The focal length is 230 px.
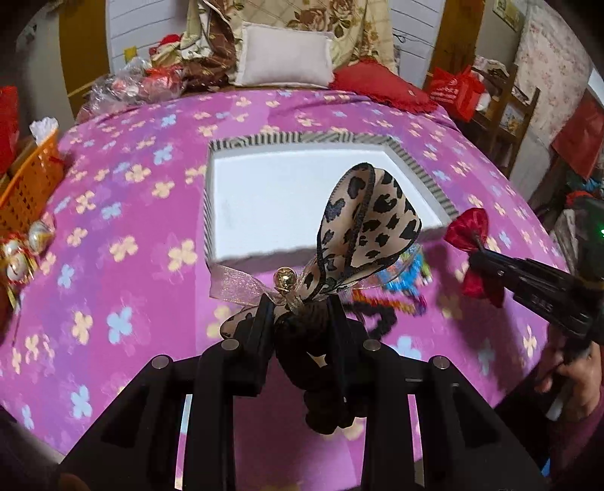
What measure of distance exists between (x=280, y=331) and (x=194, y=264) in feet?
0.524

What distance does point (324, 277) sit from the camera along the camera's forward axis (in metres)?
0.101

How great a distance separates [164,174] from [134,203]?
7.1 centimetres

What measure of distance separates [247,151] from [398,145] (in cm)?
26.8

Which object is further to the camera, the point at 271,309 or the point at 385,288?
the point at 385,288

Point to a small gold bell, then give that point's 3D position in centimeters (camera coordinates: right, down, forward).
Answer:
[284, 278], at (-0.8, 1.7, 12.7)

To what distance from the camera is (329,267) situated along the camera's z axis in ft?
0.322

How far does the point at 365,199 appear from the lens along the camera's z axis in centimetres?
8.4

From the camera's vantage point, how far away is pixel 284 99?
527 millimetres

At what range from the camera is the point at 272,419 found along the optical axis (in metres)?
0.150

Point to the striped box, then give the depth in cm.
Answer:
(423, 174), 32.7 cm

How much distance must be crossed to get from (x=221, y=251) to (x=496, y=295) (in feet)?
0.942

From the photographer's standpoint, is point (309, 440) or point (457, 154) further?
point (457, 154)

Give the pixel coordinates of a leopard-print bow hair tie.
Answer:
(362, 227)

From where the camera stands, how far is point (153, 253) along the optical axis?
0.231 m

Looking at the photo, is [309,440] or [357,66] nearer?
[309,440]

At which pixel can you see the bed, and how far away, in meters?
[125,212], 0.264 meters

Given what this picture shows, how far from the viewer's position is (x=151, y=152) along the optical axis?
0.355m

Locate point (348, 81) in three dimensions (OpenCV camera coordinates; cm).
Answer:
(18.8, -63.4, 70.8)

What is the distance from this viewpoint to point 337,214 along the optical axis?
9.2cm

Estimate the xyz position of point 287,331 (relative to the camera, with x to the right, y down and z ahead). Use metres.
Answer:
(-0.006, 0.040, 0.107)
